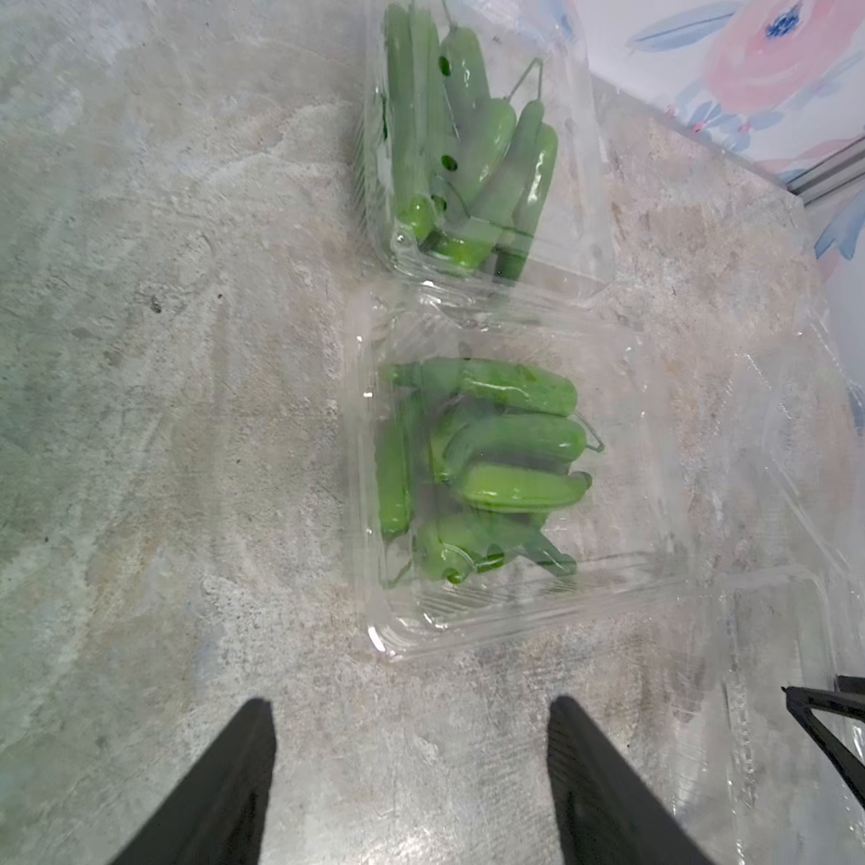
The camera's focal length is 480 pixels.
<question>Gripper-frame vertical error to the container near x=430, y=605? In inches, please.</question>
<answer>You'd move 3 inches down.</answer>
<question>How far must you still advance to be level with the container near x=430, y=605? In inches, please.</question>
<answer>Around 5 inches forward.</answer>
